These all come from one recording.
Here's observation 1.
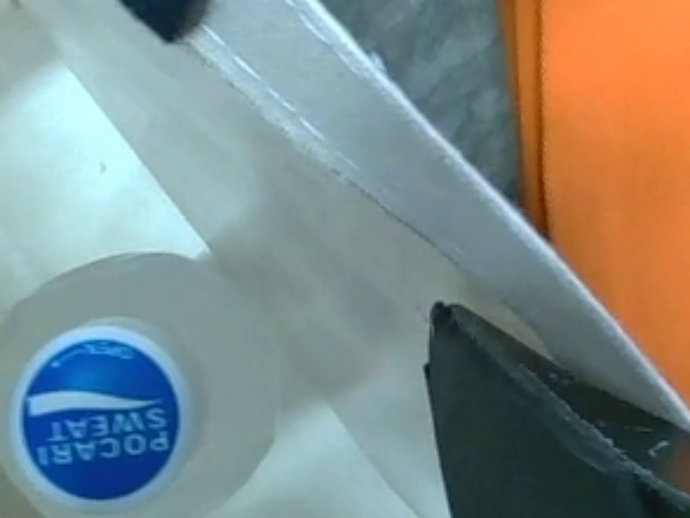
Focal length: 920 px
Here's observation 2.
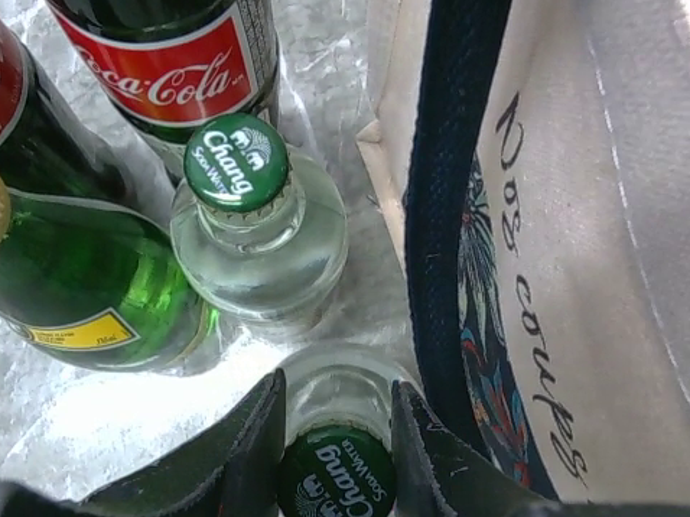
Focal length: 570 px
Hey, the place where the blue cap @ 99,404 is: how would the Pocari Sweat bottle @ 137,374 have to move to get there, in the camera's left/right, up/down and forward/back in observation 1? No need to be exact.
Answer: 6 mm to the left, 5 mm down and 1 mm back
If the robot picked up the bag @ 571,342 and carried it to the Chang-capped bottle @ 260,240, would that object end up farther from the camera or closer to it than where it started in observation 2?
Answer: farther
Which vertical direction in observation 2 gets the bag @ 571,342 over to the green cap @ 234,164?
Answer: up
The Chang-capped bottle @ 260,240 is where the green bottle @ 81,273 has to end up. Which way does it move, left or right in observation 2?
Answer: right
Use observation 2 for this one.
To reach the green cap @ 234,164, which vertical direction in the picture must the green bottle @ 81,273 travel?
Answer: up
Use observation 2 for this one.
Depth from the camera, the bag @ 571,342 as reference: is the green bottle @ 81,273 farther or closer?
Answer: farther
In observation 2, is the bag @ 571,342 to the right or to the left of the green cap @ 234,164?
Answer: right
